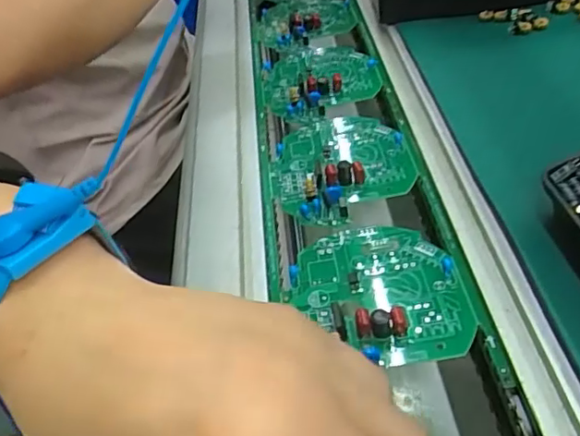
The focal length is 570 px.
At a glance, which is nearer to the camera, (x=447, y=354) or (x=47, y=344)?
(x=47, y=344)

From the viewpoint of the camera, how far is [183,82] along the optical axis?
2.265 ft

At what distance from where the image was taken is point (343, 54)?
1.417ft

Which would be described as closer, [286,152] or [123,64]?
[286,152]

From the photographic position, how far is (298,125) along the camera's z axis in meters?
0.376

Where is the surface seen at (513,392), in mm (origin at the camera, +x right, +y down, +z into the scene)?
(87, 68, 221)

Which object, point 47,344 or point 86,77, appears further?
point 86,77

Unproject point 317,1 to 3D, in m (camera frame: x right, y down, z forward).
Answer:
(0.024, -0.191, 0.499)

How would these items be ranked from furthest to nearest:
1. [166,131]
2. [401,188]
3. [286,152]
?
[166,131] → [286,152] → [401,188]

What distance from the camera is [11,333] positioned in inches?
6.39

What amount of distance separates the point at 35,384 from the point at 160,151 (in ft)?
1.618

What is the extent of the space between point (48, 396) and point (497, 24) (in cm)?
37.4

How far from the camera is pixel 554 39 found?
381 millimetres

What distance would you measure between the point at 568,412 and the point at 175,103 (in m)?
0.550

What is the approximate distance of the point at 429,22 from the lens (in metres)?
0.418

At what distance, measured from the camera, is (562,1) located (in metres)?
0.395

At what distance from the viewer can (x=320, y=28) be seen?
1.551 ft

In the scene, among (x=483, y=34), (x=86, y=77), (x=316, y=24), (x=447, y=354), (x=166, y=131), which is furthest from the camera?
(x=166, y=131)

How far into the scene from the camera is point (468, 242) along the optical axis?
27.2cm

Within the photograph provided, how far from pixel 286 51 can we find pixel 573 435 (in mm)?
343

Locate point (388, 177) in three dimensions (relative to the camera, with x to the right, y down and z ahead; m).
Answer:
(0.056, -0.023, 0.322)

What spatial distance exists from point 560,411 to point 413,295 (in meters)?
0.078

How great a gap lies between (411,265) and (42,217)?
0.169 meters
